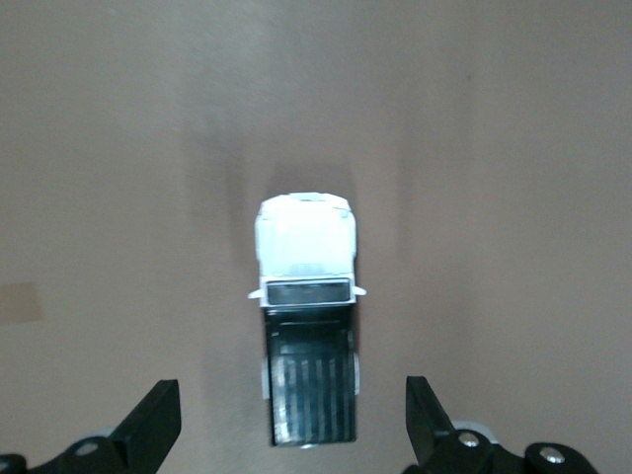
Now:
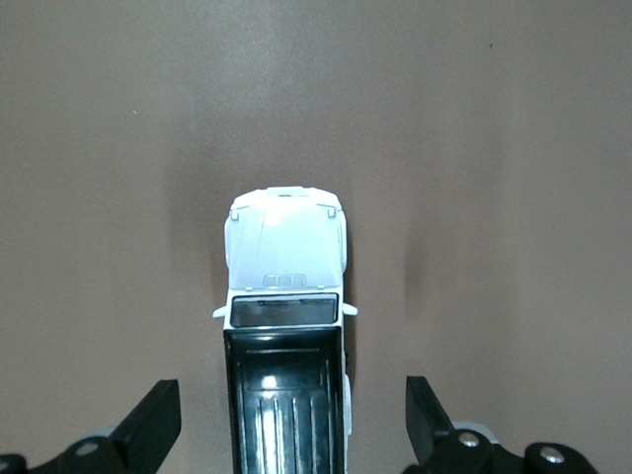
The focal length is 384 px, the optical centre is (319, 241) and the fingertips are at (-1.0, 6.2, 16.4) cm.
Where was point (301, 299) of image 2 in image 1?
[320, 283]
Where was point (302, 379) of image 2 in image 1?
[323, 345]
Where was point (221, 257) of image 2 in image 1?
[249, 250]
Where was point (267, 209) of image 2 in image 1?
[292, 212]
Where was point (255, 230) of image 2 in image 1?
[283, 228]
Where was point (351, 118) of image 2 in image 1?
[353, 133]
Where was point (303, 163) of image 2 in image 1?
[312, 168]
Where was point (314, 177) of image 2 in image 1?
[323, 180]
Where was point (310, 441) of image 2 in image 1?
[329, 394]
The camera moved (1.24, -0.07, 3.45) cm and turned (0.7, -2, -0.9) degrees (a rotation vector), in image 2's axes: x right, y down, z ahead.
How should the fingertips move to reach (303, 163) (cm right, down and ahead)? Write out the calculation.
In image 1: (312, 168)
Lens distortion: small
Without the rotation = (312, 168) rotated by (-0.7, 2, 0.9) degrees = (327, 173)
Disparity in x = 327 − 303 = 24 px
Pixels from centre = 327 − 319 = 8 px
Depth = (focal length × move right − pixels from centre × move ahead) / disparity = (384 × 1.24 − 8 × 3.45) / 24 = (476.16 − 27.6) / 24 = 448.56 / 24 = 18.7 cm
Right of the camera = (x − centre x) × depth / focal length = (303 − 319) × 18.7 / 384 = -0.8 cm
Down from the camera = (y − centre y) × depth / focal length = (163 − 241) × 18.7 / 384 = -3.8 cm
From the fingertips = (right, down, depth) − fingertips = (-0.8, -3.8, 18.7) − (-1.0, 6.2, 16.4) = (0.2, -10.0, 2.3) cm
Would the fingertips close on that exact spot? no
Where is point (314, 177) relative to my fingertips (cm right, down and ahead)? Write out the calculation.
In image 1: (323, 180)
Lens distortion: small
Without the rotation = (323, 180) rotated by (-0.7, 2, 0.9) degrees = (337, 185)
Disparity in x = 337 − 314 = 23 px
Pixels from centre = 337 − 319 = 18 px
Depth = (focal length × move right − pixels from centre × move ahead) / disparity = (384 × 1.24 − 18 × 3.45) / 23 = (476.16 − 62.1) / 23 = 414.06 / 23 = 18.0 cm
Right of the camera = (x − centre x) × depth / focal length = (314 − 319) × 18.0 / 384 = -0.2 cm
Down from the camera = (y − centre y) × depth / focal length = (177 − 241) × 18.0 / 384 = -3.0 cm
From the fingertips = (right, down, depth) − fingertips = (-0.2, -3.0, 18.0) − (-1.0, 6.2, 16.4) = (0.8, -9.2, 1.6) cm
Would the fingertips close on that exact spot? no
